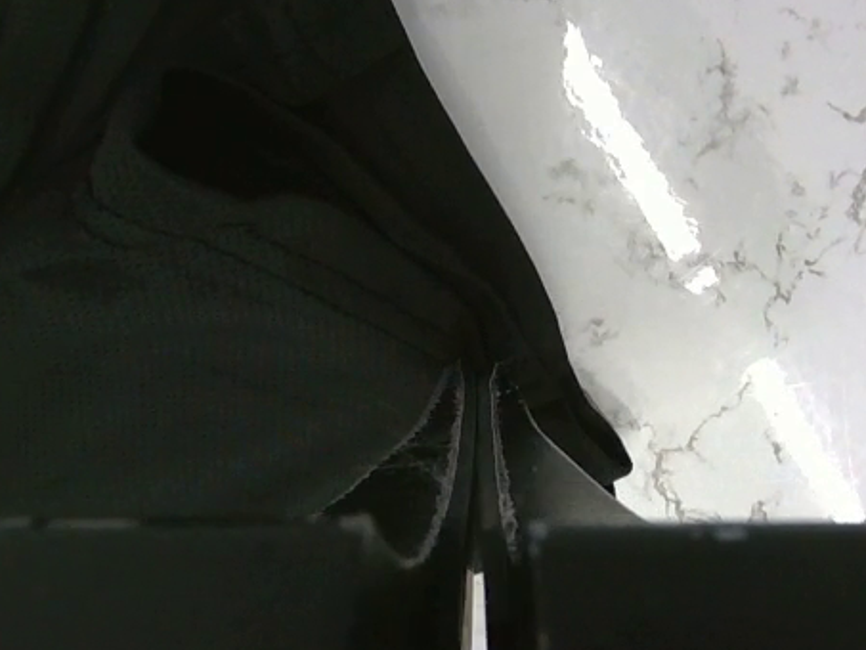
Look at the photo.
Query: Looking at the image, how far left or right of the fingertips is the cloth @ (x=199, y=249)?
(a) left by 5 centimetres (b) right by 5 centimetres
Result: a
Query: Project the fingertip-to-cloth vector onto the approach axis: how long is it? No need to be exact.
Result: 1 centimetre
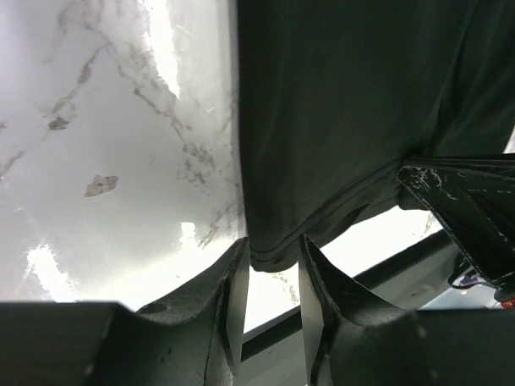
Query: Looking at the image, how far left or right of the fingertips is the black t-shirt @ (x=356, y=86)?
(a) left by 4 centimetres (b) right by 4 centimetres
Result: b
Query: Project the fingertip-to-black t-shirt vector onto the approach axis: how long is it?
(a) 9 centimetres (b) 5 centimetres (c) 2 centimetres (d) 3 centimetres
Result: b
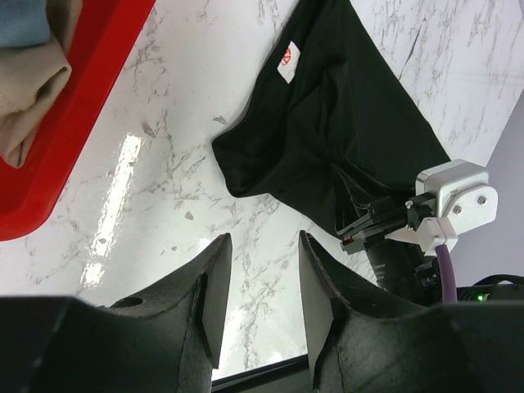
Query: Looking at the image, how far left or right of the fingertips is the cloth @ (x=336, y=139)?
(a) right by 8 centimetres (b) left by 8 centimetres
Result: a
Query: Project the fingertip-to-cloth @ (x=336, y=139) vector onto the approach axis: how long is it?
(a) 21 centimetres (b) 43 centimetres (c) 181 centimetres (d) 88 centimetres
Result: a
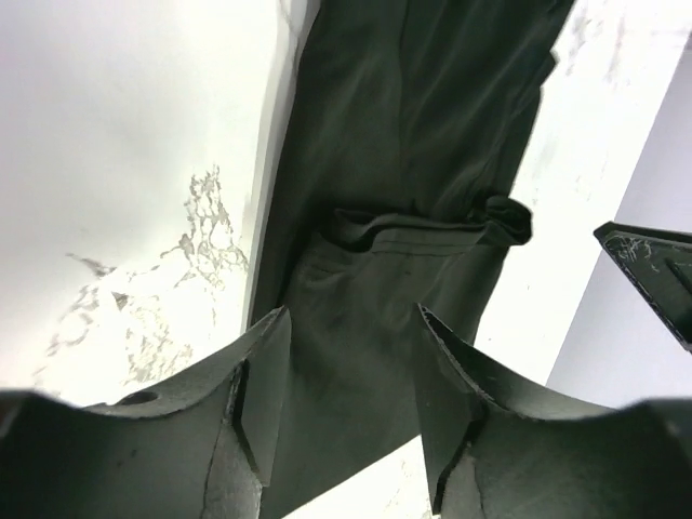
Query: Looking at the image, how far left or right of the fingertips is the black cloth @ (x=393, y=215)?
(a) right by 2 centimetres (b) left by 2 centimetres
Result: a
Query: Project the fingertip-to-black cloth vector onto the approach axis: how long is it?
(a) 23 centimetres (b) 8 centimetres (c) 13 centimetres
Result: b
